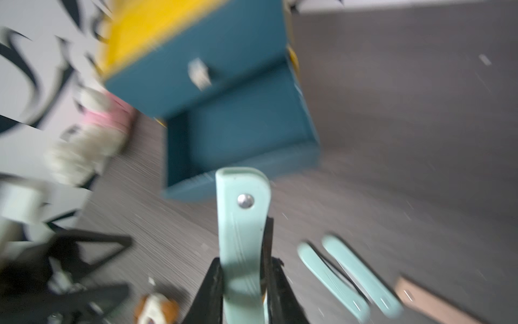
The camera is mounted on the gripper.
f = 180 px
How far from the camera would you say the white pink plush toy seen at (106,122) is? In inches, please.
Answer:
~16.7 inches
